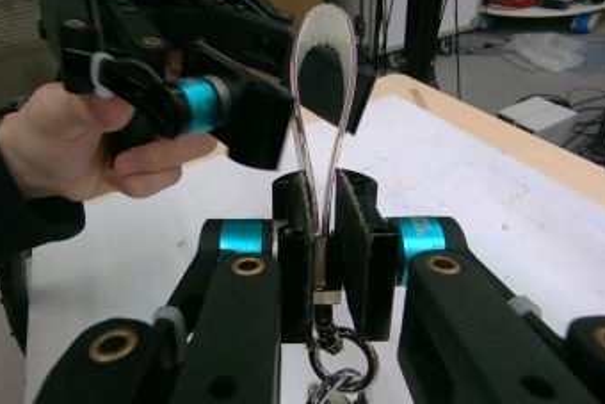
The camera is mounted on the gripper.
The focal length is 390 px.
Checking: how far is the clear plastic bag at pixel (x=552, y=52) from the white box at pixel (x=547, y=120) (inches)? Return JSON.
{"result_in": 43.3}

